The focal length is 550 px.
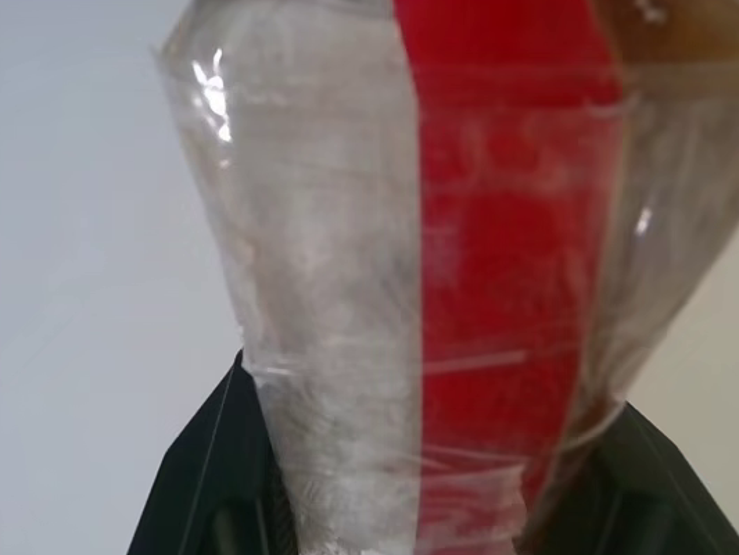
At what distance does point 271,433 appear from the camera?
68mm

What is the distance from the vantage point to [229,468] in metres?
0.063

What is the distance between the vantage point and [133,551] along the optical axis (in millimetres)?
59

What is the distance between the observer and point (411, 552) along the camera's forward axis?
6.9cm

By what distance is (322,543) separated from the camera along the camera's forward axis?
0.238ft

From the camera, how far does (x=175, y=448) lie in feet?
0.221

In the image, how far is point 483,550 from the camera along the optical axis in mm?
70

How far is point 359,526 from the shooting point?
6.9cm

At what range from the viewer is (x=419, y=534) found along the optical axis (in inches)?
2.67
